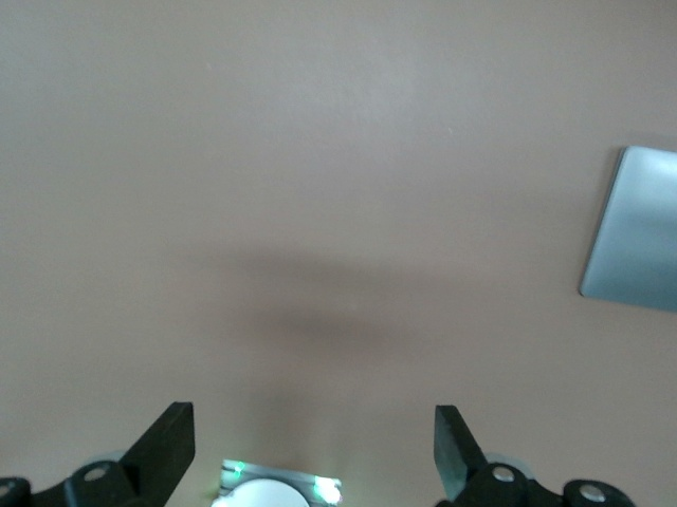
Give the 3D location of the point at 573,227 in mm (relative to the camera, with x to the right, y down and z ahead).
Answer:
(319, -42, 561)

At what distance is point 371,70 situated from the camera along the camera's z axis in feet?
1.73

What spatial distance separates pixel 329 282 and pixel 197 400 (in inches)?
11.35

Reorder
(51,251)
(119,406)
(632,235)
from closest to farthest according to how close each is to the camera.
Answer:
(632,235), (51,251), (119,406)

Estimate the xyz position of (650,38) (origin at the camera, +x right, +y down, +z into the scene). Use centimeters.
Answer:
(38.3, -27.3, 50.6)

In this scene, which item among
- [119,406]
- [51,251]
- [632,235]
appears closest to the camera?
[632,235]

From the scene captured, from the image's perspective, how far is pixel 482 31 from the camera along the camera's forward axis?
1.679ft

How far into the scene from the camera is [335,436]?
2.123 feet

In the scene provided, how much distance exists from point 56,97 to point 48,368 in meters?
0.41

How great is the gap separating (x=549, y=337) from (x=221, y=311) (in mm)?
484

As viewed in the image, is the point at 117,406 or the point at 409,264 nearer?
the point at 409,264

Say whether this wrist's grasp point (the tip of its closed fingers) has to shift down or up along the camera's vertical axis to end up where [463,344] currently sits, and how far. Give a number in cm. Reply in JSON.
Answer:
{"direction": "down", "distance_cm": 6.6}

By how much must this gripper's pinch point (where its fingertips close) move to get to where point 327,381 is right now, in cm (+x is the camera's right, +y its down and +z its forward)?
(-1.2, 12.7, 46.2)

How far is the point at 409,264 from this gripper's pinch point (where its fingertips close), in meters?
0.43

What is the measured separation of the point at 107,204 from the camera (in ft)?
1.90

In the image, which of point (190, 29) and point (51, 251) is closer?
point (190, 29)

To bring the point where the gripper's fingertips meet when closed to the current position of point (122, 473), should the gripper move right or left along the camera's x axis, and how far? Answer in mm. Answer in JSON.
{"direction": "left", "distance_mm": 46}

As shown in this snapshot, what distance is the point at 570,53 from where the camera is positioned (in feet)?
1.68

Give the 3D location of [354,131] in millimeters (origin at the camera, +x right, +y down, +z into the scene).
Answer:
(17, -169, 544)

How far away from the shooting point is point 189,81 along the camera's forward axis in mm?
539

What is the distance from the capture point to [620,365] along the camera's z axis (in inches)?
23.67

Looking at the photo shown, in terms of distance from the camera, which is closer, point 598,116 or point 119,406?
point 598,116

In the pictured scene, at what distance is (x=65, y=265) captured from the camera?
23.74 inches

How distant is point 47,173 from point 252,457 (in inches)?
20.79

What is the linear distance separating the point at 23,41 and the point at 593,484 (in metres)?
0.73

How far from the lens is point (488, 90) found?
1.728ft
